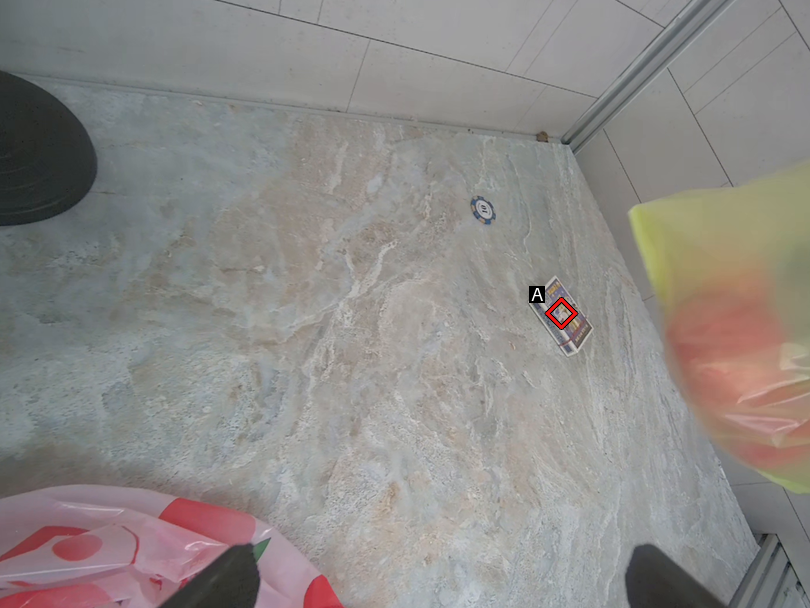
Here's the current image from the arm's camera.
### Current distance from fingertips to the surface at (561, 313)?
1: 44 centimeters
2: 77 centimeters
1

